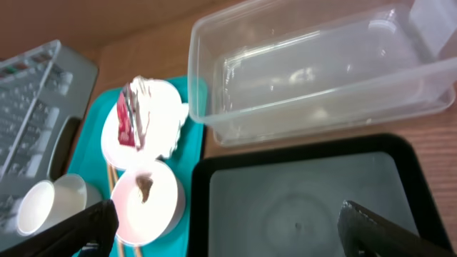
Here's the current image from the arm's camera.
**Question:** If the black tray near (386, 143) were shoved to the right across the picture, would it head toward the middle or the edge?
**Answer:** The edge.

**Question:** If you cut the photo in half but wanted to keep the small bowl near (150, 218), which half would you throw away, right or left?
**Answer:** Right.

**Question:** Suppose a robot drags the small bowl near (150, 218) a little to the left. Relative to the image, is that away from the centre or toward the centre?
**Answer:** Away from the centre.

